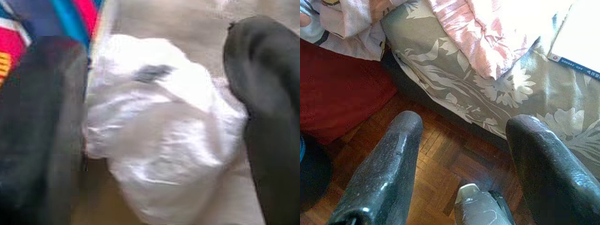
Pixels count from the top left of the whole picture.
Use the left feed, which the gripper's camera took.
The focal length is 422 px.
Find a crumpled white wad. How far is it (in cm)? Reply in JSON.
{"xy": [162, 126], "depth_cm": 9.7}
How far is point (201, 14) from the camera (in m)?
0.120
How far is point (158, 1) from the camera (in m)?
0.123
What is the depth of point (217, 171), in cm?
9.6
